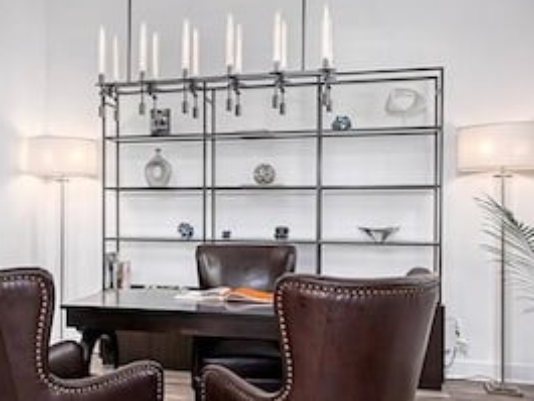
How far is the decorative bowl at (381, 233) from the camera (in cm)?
447.3
